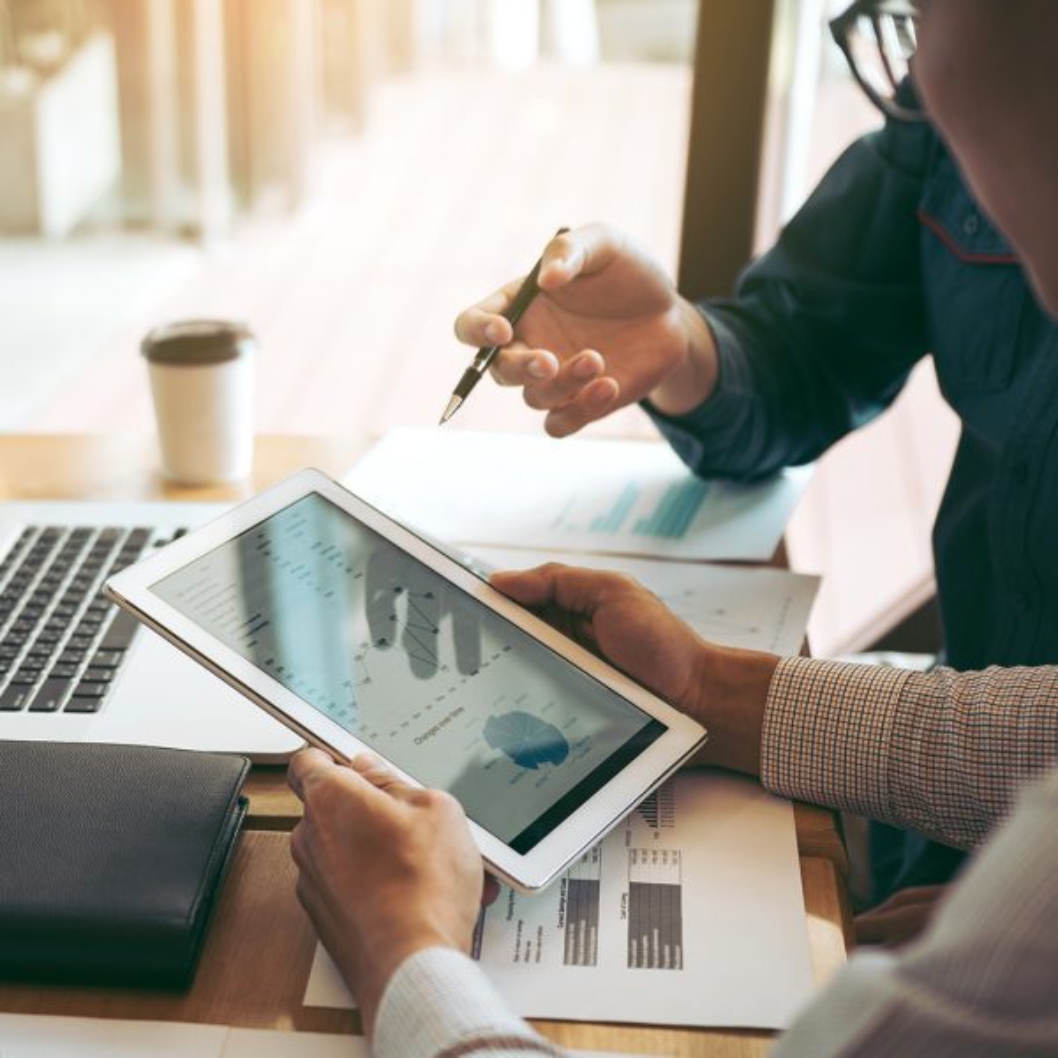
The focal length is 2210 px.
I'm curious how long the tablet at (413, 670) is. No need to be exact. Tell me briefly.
Estimated 251 millimetres.
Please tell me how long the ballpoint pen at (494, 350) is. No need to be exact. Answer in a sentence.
I make the ballpoint pen at (494, 350) about 127 millimetres.
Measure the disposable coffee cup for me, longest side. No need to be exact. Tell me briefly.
Estimated 99 millimetres.
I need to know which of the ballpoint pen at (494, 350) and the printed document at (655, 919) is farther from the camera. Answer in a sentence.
The farther one is the ballpoint pen.
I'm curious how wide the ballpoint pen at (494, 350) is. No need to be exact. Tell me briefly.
Something like 10 millimetres.
